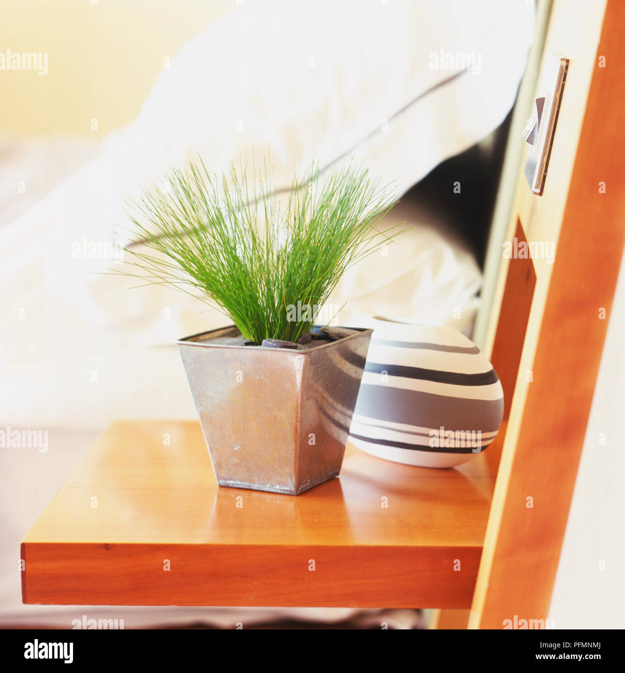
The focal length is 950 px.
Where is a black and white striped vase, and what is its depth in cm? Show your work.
Location: (425, 396)
Opposite edges: (368, 326), (483, 450)
Size in the image = √((483 - 368)² + (450 - 326)²) = 169 px
True size ≈ 12.7 cm
Depth = focal length · true size / size in the image = 950 · 12.7 / 169 = 71.4 cm
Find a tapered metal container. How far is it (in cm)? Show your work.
Location: (275, 408)
Opposite edges: (191, 389), (349, 422)
Size in the image = √((349 - 191)² + (422 - 389)²) = 161 px
True size ≈ 11.1 cm
Depth = focal length · true size / size in the image = 950 · 11.1 / 161 = 65.5 cm
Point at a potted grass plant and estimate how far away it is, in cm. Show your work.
Location: (269, 310)
Opposite edges: (242, 170), (290, 493)
Size in the image = √((290 - 242)² + (493 - 170)²) = 327 px
True size ≈ 22.5 cm
Depth = focal length · true size / size in the image = 950 · 22.5 / 327 = 65.4 cm
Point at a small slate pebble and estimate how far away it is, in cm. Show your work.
Location: (281, 344)
Opposite edges: (262, 341), (303, 347)
Size in the image = √((303 - 262)² + (347 - 341)²) = 41 px
True size ≈ 2.8 cm
Depth = focal length · true size / size in the image = 950 · 2.8 / 41 = 64.9 cm
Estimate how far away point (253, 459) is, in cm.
65.9
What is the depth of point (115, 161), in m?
0.88
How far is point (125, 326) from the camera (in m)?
0.91
